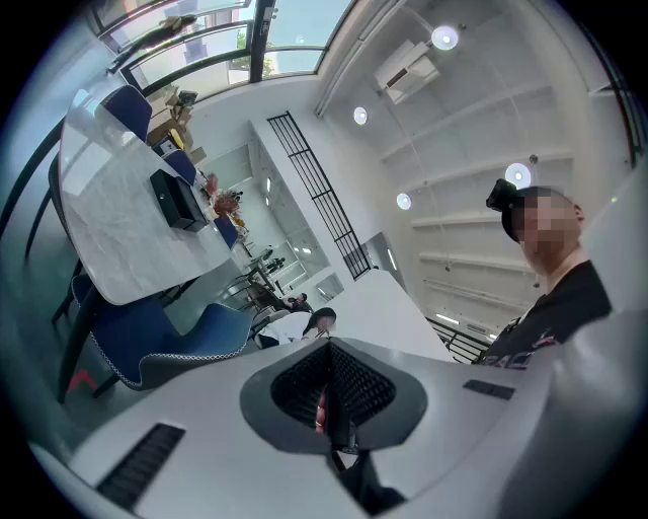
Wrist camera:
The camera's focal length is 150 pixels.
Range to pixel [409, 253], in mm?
5840 mm
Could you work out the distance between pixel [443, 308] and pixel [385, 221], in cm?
493.0 cm
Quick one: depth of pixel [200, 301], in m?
1.376 m
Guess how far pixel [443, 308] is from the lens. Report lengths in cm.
590.2 cm
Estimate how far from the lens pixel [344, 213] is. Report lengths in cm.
471.6 cm
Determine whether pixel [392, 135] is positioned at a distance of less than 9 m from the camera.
Yes
